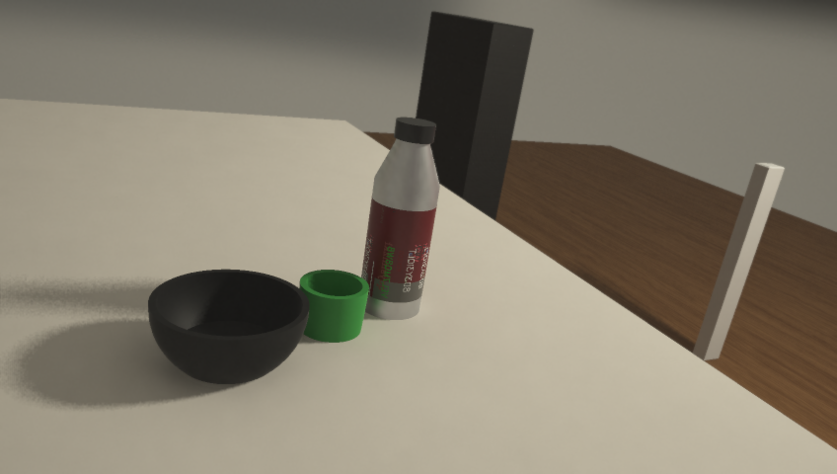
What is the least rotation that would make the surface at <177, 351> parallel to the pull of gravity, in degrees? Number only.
14
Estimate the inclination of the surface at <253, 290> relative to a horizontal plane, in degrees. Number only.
79
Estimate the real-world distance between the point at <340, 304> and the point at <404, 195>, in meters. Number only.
0.092
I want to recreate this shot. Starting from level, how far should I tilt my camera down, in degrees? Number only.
20
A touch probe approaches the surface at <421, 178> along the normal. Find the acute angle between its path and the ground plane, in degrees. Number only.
22
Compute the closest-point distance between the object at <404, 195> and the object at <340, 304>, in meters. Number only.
0.014
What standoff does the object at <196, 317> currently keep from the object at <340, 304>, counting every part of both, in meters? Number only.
0.010
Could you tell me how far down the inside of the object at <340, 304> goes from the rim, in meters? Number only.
0.031
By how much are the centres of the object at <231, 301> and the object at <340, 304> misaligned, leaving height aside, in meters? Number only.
0.083
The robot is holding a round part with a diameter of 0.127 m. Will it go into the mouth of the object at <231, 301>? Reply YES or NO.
NO.
